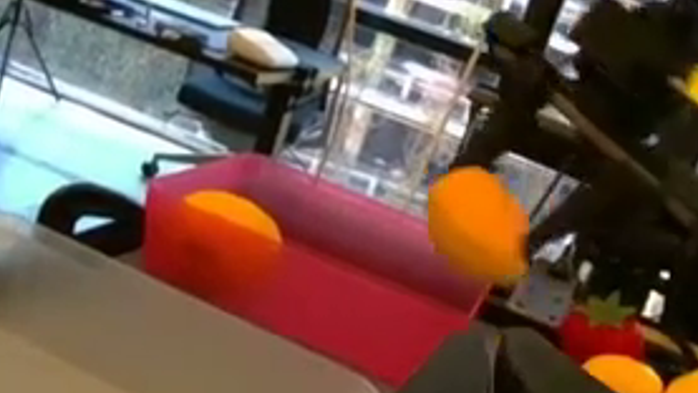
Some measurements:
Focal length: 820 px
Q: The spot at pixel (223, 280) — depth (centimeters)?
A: 58.4 centimeters
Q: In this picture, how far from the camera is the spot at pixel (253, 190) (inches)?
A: 28.5 inches
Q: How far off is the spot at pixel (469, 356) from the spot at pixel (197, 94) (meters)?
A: 2.751 meters
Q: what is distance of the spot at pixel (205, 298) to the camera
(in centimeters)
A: 59.1 centimeters
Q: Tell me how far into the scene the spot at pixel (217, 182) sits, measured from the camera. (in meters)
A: 0.671 meters
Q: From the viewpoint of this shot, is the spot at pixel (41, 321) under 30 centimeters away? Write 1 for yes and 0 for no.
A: 0
